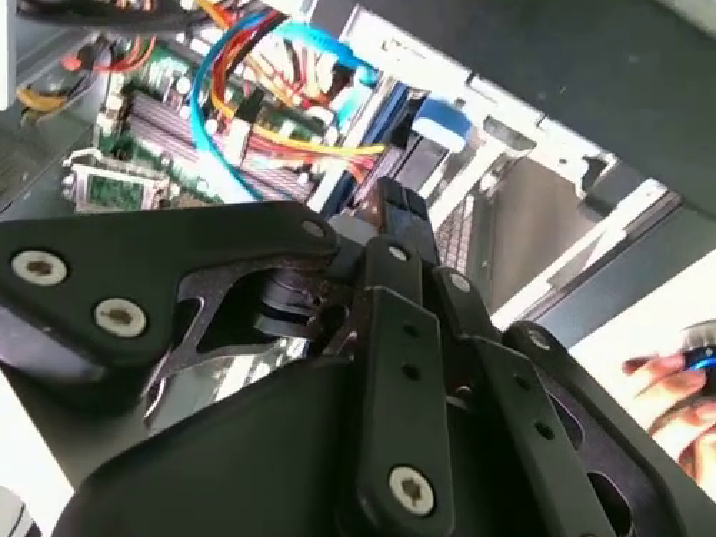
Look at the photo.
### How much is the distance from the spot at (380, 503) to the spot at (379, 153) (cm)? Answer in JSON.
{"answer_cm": 13.6}

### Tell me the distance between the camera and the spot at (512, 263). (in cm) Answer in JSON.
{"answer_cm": 28.3}

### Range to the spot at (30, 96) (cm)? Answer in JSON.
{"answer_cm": 32.0}

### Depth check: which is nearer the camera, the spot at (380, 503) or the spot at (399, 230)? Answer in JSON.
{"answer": "spot at (380, 503)"}

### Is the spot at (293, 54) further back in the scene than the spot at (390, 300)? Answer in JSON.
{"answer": true}

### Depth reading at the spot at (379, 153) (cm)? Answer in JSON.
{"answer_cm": 18.1}

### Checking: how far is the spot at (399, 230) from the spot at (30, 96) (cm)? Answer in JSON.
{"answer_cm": 28.2}

